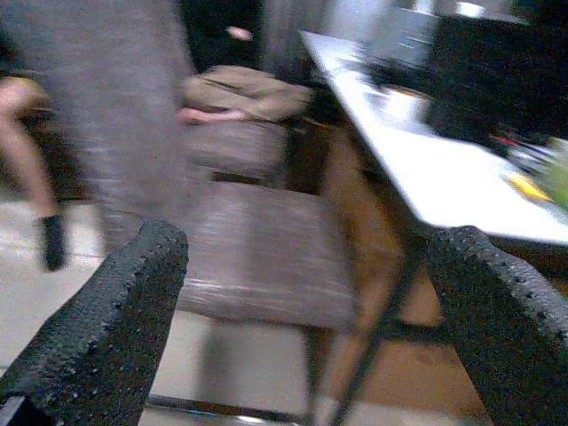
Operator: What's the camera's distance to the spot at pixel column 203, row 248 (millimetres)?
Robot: 708 mm
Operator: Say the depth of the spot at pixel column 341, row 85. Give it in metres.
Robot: 0.843 m
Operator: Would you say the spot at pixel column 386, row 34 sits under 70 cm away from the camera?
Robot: No
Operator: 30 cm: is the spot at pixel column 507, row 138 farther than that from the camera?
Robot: Yes
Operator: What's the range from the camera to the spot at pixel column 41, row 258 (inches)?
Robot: 43.6 in
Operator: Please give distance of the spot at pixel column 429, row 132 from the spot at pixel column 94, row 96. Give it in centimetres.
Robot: 57.7 cm
